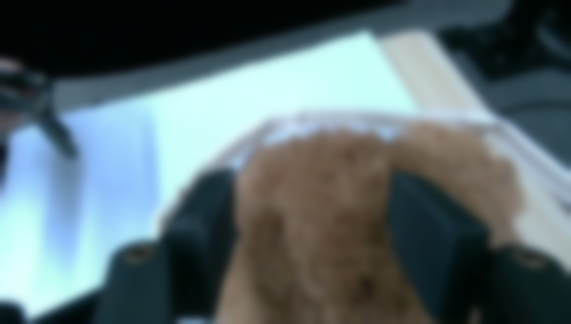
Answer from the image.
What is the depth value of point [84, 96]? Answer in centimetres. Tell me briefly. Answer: Maybe 142.0 centimetres.
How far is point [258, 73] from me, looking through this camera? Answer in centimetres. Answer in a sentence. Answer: It's about 44.9 centimetres away.
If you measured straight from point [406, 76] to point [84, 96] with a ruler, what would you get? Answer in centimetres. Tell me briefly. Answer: Around 143.2 centimetres, point to point.
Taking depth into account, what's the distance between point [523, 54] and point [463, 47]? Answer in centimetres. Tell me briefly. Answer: Looks like 21.4 centimetres.
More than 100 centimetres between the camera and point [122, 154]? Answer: No.
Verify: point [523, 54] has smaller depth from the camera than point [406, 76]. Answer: No.
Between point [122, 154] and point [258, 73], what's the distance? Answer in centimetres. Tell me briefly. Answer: Estimated: 20.3 centimetres.
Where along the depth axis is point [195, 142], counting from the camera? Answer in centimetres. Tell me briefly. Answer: Close to 39.9 centimetres.
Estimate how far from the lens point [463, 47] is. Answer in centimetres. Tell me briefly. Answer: Roughly 137.2 centimetres from the viewpoint.
